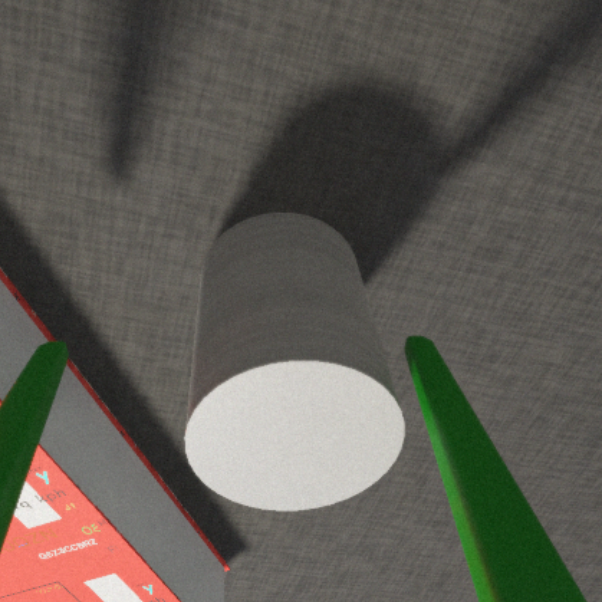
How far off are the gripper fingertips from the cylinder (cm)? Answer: 2.2 cm.
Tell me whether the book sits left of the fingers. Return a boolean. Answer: True
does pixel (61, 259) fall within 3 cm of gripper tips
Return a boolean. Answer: False
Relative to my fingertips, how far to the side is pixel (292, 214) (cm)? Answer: 1.4 cm right.
